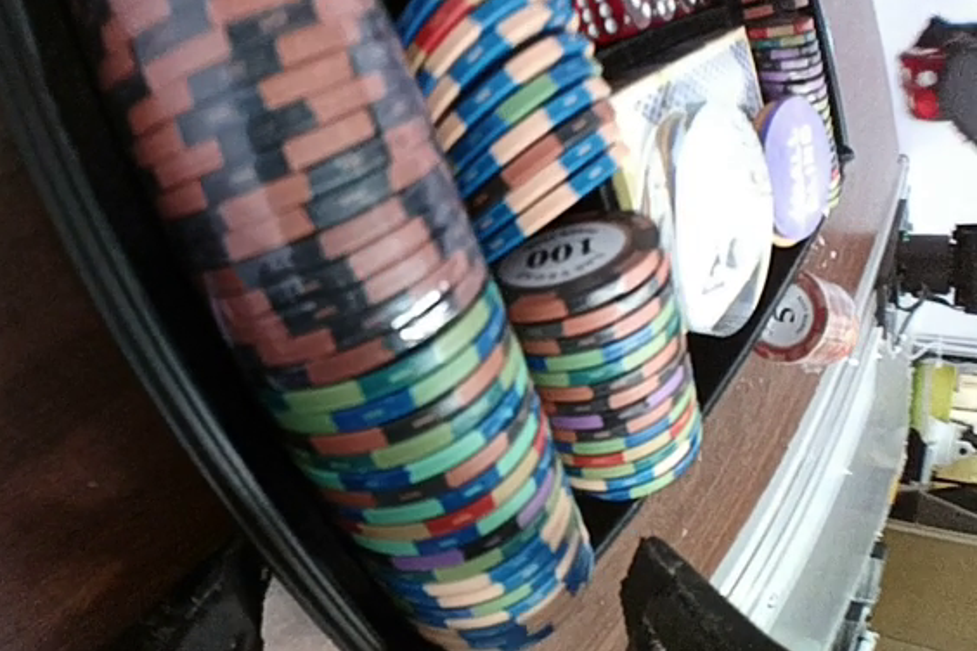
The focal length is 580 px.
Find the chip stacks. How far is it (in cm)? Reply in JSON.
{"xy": [300, 184], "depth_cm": 6.0}
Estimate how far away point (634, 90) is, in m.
0.12
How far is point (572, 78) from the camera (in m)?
0.09
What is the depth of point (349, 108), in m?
0.06
